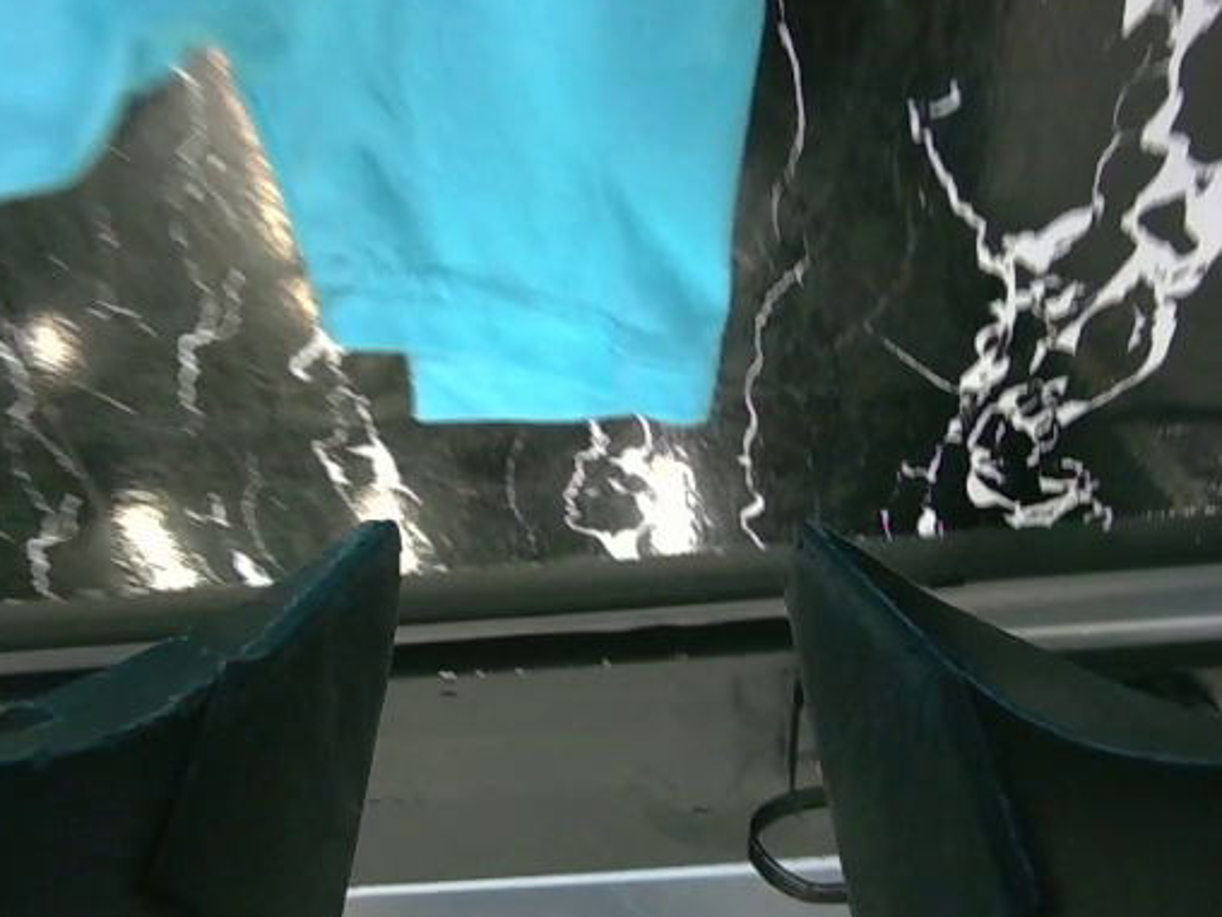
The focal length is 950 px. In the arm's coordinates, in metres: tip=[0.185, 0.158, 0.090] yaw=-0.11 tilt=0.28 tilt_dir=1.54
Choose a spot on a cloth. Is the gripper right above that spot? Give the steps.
Cloth: at (487, 39)
Going straight down, the gripper lands at: (599, 327)
Gap right in the image ≈ -0.020 m
Gap up in the image ≈ 0.062 m
Image right, in the arm's axes = (cos(yaw), sin(yaw)) = (cos(-0.11), sin(-0.11)) = (0.994, -0.110)
Image up, in the arm's axes = (-sin(yaw), cos(yaw)) = (0.110, 0.994)
Move = gap right × image right + gap up × image up = -0.020 × (0.994, -0.110) + 0.062 × (0.110, 0.994) = (-0.013, 0.064) m
New position = tip + move = (0.185, 0.158) + (-0.013, 0.064) = (0.172, 0.222) m
Distance to move = √((-0.013)² + 0.064²) = 0.065 m
Lined up (within 0.02 m)? 0.065 ≥ 0.02, so no
